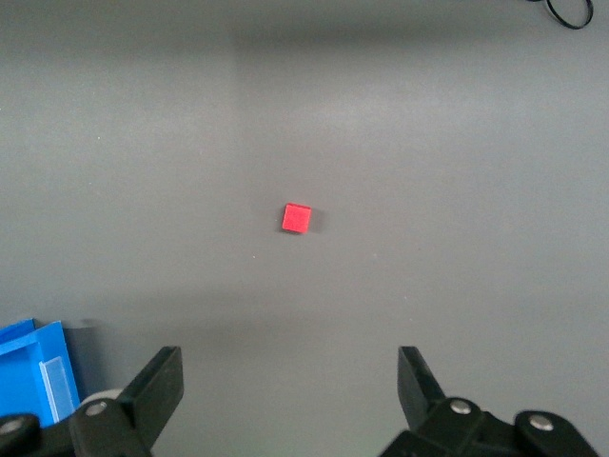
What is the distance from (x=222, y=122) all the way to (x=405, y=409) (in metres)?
0.499

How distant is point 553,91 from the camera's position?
0.547 meters

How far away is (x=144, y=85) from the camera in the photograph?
541mm

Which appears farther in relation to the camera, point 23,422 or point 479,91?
point 479,91

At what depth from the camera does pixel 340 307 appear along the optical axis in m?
0.590

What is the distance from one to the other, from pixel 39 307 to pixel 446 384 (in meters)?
0.676

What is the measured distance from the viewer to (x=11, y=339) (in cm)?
54.7

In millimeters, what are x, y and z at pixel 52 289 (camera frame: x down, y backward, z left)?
(96, -582, 406)

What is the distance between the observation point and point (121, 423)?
0.101 m

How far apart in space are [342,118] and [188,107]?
22.9 cm

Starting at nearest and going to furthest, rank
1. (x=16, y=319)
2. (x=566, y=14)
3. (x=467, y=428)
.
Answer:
(x=467, y=428) < (x=566, y=14) < (x=16, y=319)

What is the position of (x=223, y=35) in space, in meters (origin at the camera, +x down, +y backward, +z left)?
(-0.283, -0.532, 0.122)

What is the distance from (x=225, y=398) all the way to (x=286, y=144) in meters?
0.427

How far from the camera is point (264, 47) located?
535 mm

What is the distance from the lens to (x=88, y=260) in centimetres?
57.6

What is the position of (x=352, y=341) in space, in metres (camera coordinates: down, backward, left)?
(0.181, -0.598, -0.074)

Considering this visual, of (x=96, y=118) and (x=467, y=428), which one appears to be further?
(x=96, y=118)

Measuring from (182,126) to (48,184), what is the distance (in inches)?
8.97

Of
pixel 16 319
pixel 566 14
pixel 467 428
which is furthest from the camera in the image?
pixel 16 319

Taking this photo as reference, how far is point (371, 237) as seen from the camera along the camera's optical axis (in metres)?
0.575

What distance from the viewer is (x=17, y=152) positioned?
553mm

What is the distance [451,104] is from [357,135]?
0.148m
